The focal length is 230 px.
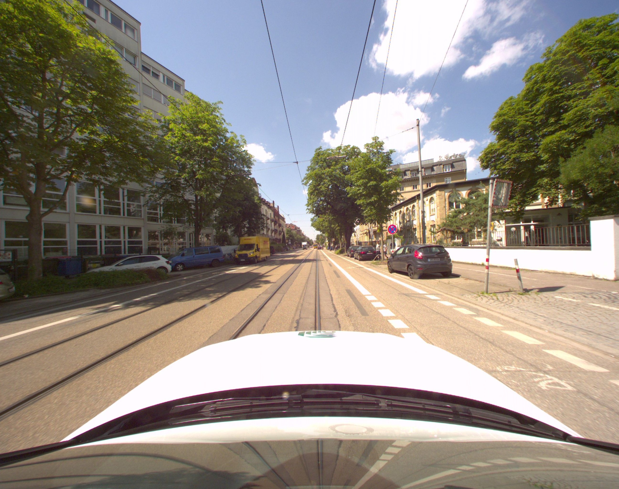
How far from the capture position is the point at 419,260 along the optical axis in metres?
9.47

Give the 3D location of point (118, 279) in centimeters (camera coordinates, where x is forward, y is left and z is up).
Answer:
(1094, 922, -171)

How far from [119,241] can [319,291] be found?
23873mm

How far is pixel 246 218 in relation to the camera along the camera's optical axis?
3388 centimetres

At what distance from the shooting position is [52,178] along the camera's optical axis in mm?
10017

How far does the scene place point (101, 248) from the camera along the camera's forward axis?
20996mm

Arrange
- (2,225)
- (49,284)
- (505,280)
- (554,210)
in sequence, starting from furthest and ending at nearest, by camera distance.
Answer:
(554,210) → (2,225) → (49,284) → (505,280)

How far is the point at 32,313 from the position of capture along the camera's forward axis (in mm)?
6426

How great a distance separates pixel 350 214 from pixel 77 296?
26089 millimetres

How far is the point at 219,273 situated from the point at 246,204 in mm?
25692

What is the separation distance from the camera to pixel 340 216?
35.0m

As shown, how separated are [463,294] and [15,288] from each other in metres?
14.7

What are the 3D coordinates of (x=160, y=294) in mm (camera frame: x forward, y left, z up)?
(8417, 5570, -1838)

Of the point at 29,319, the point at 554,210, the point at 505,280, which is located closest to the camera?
the point at 29,319

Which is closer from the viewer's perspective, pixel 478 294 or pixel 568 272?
pixel 478 294

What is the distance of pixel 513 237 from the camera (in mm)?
24416

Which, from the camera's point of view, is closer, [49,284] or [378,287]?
[378,287]

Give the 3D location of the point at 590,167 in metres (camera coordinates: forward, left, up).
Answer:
(13.47, -16.07, 4.32)

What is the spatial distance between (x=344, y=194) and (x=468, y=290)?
23.8m

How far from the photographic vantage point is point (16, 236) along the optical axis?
19860 millimetres

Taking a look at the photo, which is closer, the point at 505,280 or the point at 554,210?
the point at 505,280

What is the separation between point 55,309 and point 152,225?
2531 cm

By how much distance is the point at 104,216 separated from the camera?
2125cm
